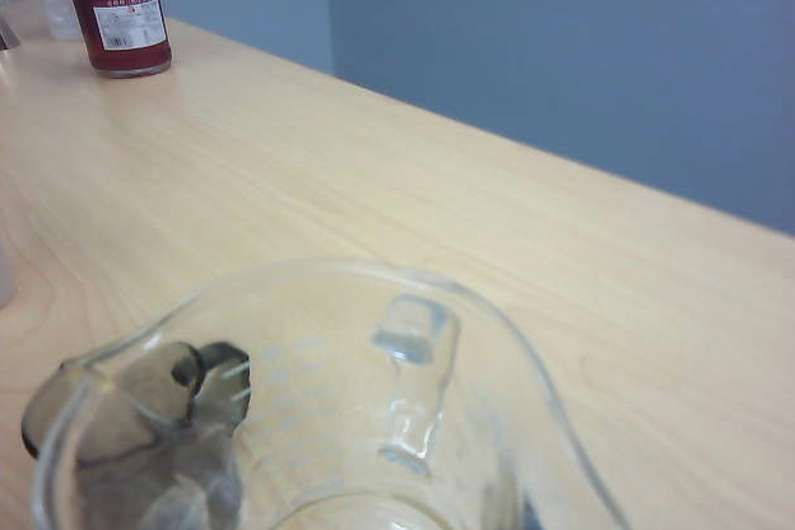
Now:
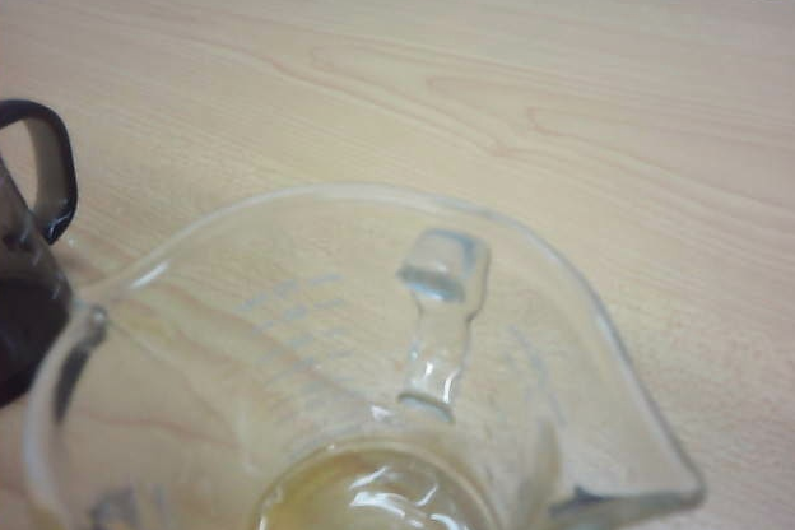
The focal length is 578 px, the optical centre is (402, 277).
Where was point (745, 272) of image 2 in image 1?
out of view
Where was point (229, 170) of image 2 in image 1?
[347, 378]
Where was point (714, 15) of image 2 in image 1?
[774, 274]
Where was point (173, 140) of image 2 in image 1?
[312, 341]
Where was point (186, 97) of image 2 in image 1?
[326, 297]
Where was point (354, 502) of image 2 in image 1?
out of view
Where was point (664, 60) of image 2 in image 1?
[712, 322]
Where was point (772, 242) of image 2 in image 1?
out of view
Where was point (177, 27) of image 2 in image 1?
[329, 219]
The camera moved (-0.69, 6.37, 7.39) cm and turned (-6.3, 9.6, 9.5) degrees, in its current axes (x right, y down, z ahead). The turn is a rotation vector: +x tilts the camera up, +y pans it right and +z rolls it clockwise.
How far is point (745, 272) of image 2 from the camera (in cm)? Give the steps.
In image 1: out of view, so can't triangulate
Depth: about 15.9 cm
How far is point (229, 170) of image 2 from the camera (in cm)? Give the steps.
In image 1: (347, 378)
Lens distortion: small
Without the rotation = (347, 378) rotated by (6.3, -9.6, -9.5) degrees = (261, 331)
Disparity in y = 331 - 170 = 161 px
Pixels from centre = 331 - 277 = 54 px
Depth = (focal length * move down - pixels from centre * move ahead) / disparity = (578 * 6.37 - 54 * 7.39) / 161 = (3681.86 - 399.06) / 161 = 3282.8 / 161 = 20.4 cm
